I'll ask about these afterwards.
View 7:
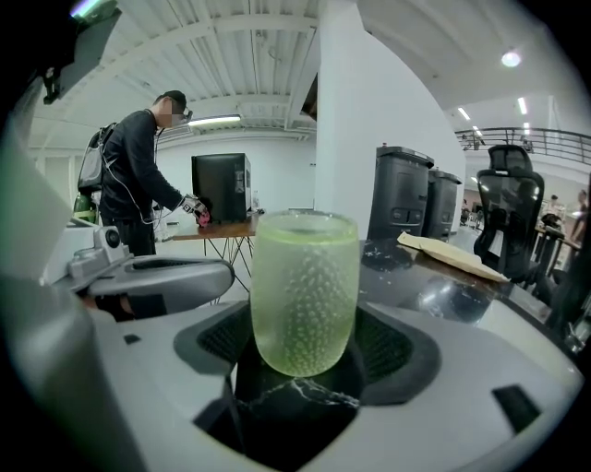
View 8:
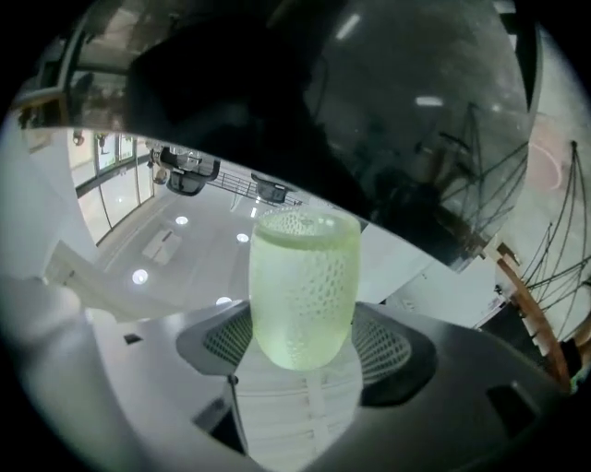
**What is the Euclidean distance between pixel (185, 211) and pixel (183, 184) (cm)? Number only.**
675.5

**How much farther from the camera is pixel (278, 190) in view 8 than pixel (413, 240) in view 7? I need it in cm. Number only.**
97.8

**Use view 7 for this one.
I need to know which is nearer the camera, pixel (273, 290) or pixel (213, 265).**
pixel (273, 290)

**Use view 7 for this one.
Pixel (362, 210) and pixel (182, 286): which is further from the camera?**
pixel (362, 210)

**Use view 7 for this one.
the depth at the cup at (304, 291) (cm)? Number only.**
5.5

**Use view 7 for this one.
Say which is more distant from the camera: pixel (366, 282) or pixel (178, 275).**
pixel (366, 282)

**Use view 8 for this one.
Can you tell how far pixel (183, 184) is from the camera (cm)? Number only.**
79.8

